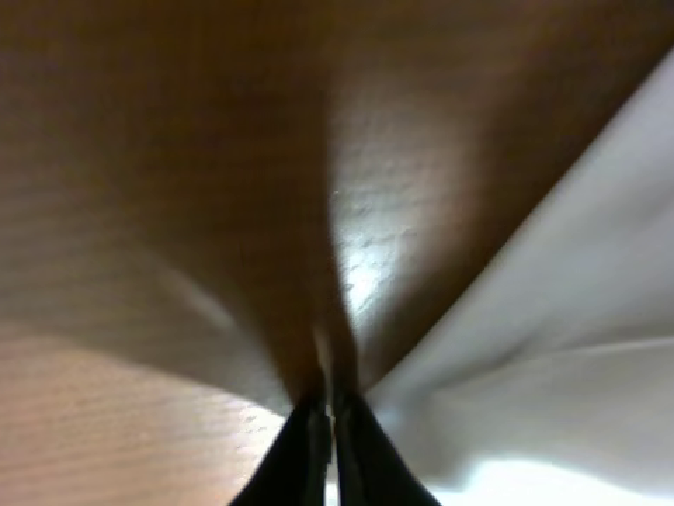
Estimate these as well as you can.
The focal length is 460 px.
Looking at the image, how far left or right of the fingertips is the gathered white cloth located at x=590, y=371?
0.055 meters to the right
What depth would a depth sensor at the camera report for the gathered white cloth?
0.094 meters
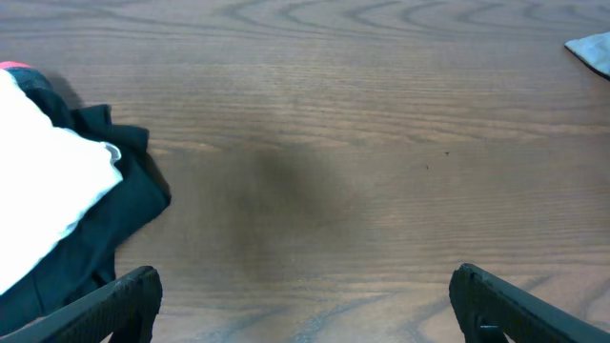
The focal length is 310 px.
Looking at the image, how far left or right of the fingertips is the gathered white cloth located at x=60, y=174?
0.205 meters to the left
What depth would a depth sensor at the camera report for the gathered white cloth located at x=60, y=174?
0.255 meters
